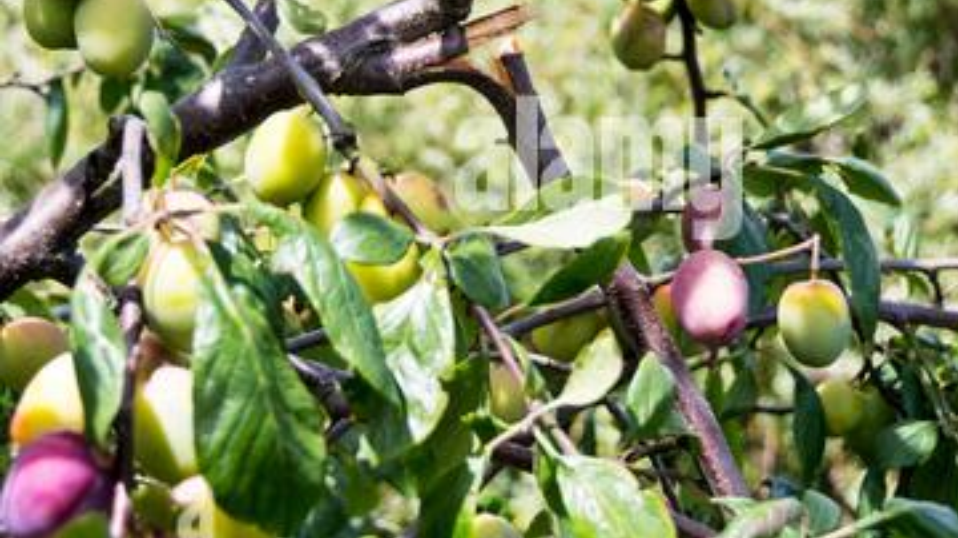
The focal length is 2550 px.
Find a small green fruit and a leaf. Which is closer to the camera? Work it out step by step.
Small green fruit: pixel (115, 27), depth ~ 106.5 cm
Leaf: pixel (251, 411), depth ~ 81.3 cm
Depths: 81.3 < 106.5
Closer: leaf
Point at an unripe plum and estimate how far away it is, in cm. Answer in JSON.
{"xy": [166, 424], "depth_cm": 84.3}
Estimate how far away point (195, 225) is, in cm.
86.9
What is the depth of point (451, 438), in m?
0.957
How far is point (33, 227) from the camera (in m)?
1.036
